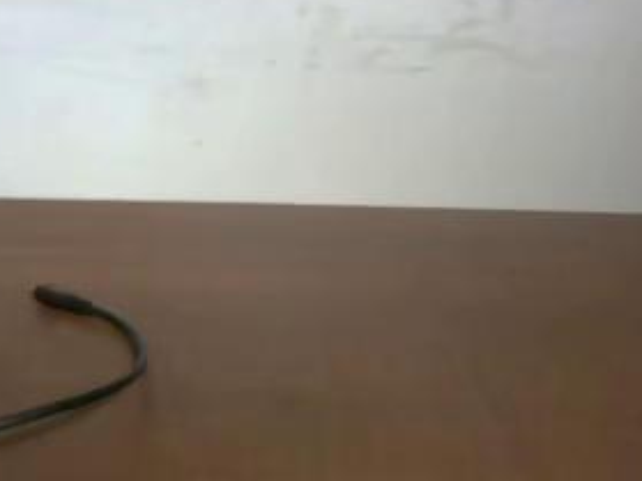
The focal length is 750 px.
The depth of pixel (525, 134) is 24.1in.
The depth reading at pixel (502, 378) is 16.6in.
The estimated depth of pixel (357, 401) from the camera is 15.7in.
